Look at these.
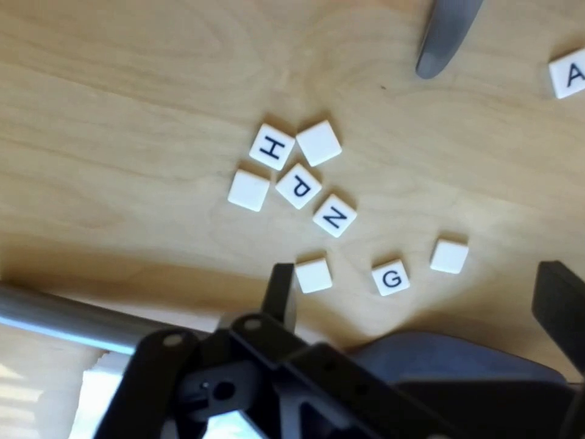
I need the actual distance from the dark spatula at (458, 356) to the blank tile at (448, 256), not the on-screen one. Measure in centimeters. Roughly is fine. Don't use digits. Six centimetres
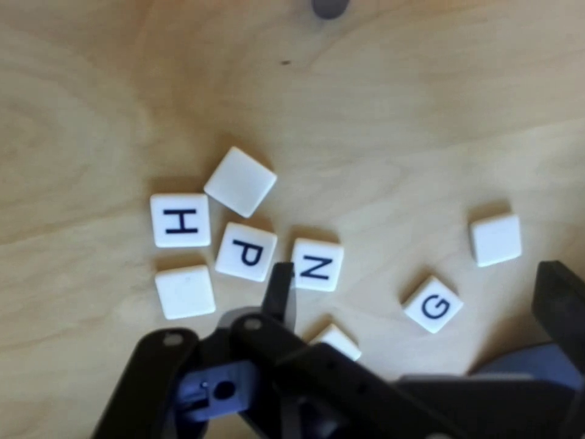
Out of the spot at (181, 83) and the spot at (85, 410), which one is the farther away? The spot at (85, 410)
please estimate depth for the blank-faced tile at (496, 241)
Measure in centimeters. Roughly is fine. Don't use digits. Seventeen centimetres
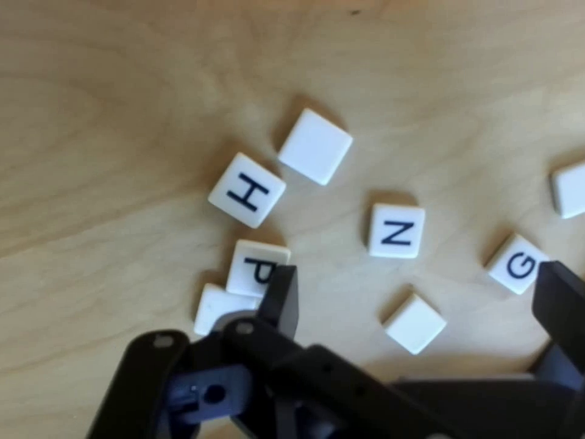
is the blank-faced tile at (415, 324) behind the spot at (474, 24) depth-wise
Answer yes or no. Yes
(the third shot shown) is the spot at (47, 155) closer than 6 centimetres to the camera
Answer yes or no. No
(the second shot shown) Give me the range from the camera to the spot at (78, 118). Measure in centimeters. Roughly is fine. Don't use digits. Fifteen centimetres
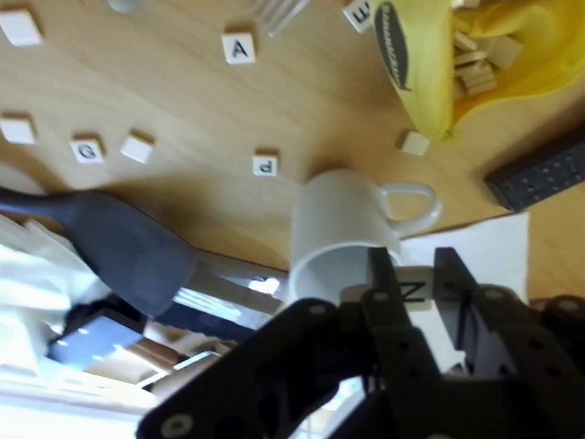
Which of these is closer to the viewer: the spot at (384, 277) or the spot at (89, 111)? The spot at (384, 277)
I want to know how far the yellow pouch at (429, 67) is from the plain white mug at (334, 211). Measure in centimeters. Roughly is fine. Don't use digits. Eleven centimetres
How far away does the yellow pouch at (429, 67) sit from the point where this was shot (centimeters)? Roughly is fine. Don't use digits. Twenty-six centimetres
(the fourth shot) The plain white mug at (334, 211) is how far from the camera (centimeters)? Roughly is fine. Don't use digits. Thirty-one centimetres
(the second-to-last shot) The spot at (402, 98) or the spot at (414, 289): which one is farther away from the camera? The spot at (414, 289)
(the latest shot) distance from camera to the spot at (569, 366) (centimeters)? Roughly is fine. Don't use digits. Nine centimetres
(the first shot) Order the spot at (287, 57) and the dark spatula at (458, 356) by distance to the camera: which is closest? The spot at (287, 57)
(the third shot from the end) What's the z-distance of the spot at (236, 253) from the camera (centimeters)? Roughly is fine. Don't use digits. Sixteen centimetres
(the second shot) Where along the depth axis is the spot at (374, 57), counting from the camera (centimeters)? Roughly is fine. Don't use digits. Fifteen centimetres
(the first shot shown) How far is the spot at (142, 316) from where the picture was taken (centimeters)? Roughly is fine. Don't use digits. Twenty-nine centimetres
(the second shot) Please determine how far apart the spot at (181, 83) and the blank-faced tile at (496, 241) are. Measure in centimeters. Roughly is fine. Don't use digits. Thirteen centimetres
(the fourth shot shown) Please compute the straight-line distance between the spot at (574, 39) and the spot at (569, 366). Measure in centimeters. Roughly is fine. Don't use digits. Twenty-five centimetres
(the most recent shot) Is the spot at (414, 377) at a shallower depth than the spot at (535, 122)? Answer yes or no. Yes
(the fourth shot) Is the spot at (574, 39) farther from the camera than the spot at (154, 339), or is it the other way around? The spot at (154, 339)
